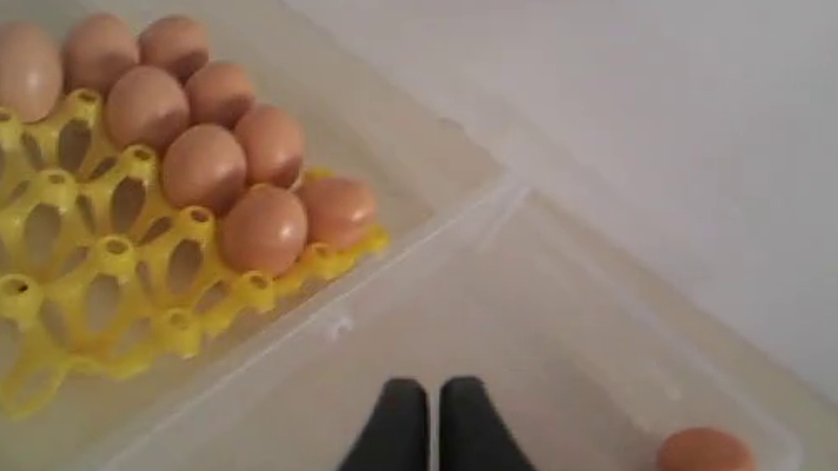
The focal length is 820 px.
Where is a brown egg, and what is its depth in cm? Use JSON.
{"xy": [17, 70], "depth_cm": 42.5}
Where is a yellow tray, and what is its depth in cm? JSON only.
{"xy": [17, 284], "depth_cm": 37.9}
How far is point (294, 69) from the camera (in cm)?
65.6
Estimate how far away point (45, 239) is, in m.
0.410
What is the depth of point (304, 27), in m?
0.708
